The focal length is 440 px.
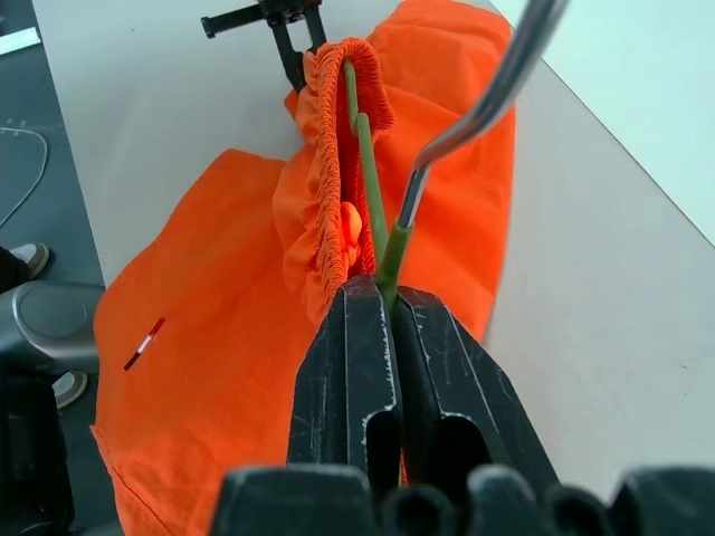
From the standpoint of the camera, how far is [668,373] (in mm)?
257

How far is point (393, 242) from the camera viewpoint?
88mm

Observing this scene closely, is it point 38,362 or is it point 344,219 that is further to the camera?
point 38,362

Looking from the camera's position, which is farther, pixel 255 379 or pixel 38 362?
pixel 38 362

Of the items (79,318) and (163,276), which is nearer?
(163,276)

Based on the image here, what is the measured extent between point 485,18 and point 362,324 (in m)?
0.34

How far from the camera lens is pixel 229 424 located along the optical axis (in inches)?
9.28

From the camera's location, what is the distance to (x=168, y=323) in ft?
0.86

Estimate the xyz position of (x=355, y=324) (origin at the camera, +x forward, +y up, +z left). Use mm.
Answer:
(70, -9, -1)

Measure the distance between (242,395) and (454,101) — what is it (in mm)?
233

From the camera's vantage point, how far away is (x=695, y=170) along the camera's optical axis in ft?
1.01

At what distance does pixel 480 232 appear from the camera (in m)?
0.28

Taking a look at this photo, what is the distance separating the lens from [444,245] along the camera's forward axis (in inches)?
10.74

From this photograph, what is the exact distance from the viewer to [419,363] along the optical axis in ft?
0.21

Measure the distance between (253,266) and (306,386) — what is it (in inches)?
8.77

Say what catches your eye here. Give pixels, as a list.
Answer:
- wire hanger (373, 195)

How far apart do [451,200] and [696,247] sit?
0.571 feet

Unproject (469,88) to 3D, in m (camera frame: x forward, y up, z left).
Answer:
(0.301, 0.122, -0.081)
